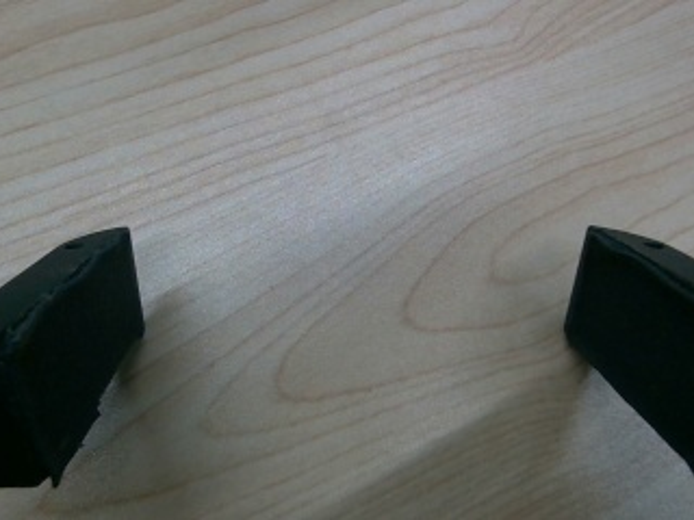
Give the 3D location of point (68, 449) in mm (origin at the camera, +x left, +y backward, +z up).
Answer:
(40, -65, -27)

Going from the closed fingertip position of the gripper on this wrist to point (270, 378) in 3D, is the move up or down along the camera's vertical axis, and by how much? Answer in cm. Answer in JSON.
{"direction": "down", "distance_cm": 2.1}

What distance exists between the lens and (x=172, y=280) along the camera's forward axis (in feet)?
0.33

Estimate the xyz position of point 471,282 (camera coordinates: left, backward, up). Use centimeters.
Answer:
(-2.7, -10.3, -0.5)

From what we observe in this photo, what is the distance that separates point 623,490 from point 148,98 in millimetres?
135

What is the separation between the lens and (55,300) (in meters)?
0.06

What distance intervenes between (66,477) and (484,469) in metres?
0.08

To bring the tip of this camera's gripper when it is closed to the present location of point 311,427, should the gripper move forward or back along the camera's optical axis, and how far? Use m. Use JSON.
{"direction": "back", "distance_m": 0.023}

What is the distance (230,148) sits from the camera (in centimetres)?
11.4

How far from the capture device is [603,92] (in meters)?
0.13

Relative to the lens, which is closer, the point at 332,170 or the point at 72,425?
the point at 72,425

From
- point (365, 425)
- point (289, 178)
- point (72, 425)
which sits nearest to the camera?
point (72, 425)

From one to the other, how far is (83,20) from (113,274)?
0.09 metres

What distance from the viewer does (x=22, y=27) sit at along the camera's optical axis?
126 mm

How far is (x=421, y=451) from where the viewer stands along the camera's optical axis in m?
0.09

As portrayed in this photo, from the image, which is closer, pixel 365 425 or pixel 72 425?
pixel 72 425

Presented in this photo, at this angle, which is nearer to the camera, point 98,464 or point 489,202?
point 98,464

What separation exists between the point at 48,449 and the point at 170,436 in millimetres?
29

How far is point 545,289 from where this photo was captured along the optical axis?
0.338 feet

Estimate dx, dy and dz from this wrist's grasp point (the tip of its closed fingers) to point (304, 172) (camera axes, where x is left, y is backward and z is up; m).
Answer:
(0.014, 0.000, 0.023)

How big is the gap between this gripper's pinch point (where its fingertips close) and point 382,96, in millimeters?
46

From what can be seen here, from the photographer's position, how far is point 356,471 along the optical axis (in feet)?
0.28

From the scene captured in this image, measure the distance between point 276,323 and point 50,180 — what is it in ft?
0.21

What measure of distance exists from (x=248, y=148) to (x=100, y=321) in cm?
5.7

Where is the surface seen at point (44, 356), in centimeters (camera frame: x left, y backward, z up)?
(4.0, -6.0, -1.3)

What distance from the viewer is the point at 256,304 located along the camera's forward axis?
98 millimetres

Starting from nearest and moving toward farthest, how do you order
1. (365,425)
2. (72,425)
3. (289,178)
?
(72,425) < (365,425) < (289,178)
